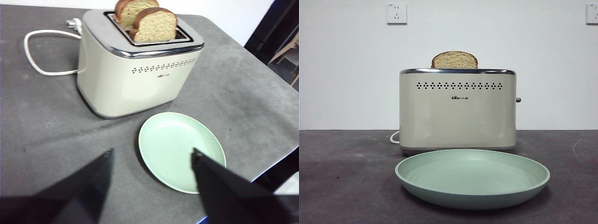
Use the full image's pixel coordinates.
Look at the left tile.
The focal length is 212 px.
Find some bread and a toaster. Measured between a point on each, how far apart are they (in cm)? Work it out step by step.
Bread: pixel (156, 25), depth ≈ 40.1 cm
Toaster: pixel (135, 70), depth ≈ 38.0 cm
Gap in the image plane ≈ 9.6 cm
Depth gap = 40.1 − 38.0 = 2.1 cm
Total distance = √(gap in the image plane² + depth gap²) = √(9.6² + 2.1²) = 9.8 cm
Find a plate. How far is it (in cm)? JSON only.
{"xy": [180, 149], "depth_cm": 47.3}
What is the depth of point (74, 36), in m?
0.641
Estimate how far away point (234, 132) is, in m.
0.585
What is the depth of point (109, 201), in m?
0.359
